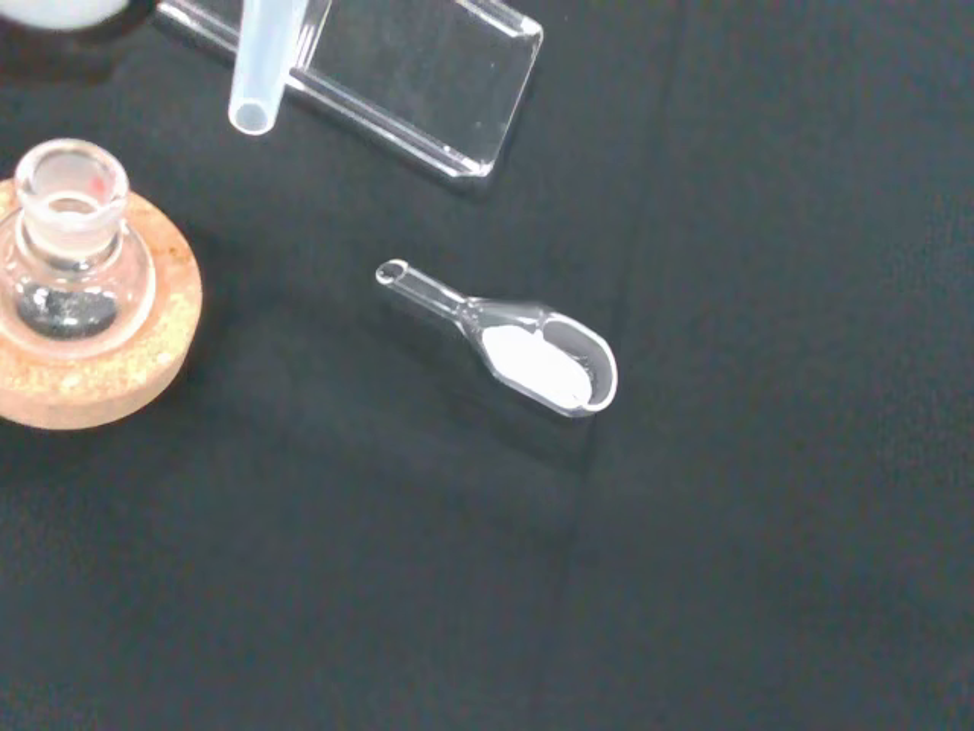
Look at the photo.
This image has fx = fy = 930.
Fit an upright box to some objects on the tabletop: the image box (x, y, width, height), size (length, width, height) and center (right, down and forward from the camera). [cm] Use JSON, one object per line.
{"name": "glass weighing scoop", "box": [376, 259, 242, 158], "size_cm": [10.5, 3.0, 2.5], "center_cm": [0.5, -1.3, 37.0]}

